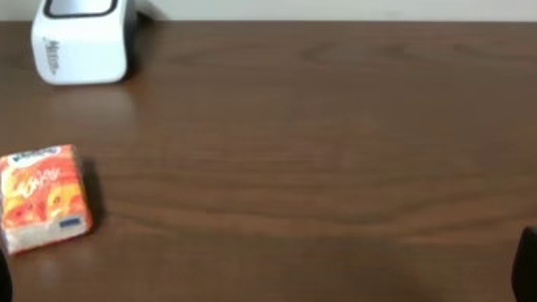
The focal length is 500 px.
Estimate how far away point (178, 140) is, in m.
0.410
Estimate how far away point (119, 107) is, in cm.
45.6
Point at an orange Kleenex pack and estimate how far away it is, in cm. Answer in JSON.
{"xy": [44, 195], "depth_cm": 31.6}
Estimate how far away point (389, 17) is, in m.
0.597
